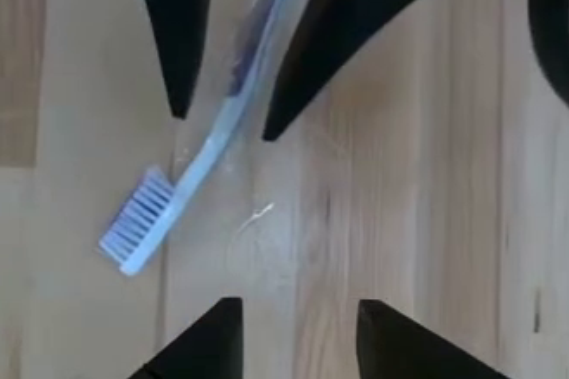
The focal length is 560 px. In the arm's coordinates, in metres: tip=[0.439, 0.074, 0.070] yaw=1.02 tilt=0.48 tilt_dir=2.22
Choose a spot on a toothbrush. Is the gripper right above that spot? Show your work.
Toothbrush: at (156, 205)
Going straight down, the gripper lands at: (234, 299)
Error right in the picture ~ -0.027 m
Error up in the picture ~ 0.030 m
Picture right, in the arm's axes = (cos(yaw), sin(yaw)) = (cos(1.02), sin(1.02)) = (0.523, 0.852)
Picture up, in the arm's axes = (-sin(yaw), cos(yaw)) = (-0.852, 0.523)
Move = error right * picture right + error up * picture up = -0.027 * (0.523, 0.852) + 0.030 * (-0.852, 0.523) = (-0.040, -0.007) m
Goal = tip + move = (0.439, 0.074) + (-0.040, -0.007) = (0.399, 0.067) m
Length of the move = sqrt((-0.040)**2 + (-0.007)**2) = 0.041 m
Lined up (within 0.02 m)? 0.041 >= 0.02, so no
